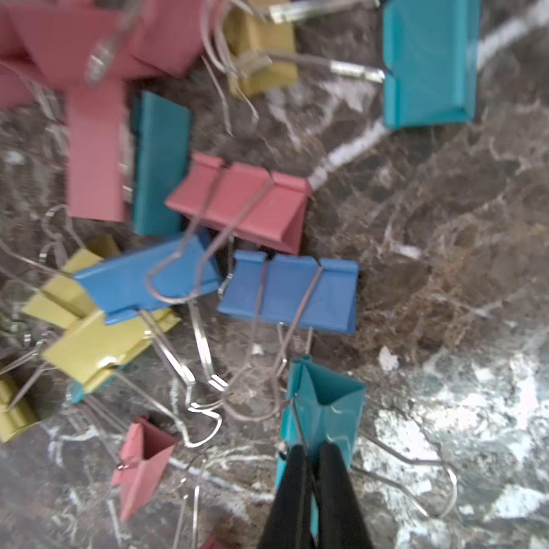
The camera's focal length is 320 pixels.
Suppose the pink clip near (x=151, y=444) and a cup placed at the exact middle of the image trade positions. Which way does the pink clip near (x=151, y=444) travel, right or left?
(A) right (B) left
(A) right
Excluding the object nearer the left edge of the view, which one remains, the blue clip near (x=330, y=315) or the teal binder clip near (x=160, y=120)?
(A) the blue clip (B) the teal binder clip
(A) the blue clip
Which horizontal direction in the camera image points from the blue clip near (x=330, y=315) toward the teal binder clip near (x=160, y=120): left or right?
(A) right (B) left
(B) left
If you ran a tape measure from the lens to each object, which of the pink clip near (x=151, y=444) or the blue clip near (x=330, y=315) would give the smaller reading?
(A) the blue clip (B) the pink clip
(A) the blue clip
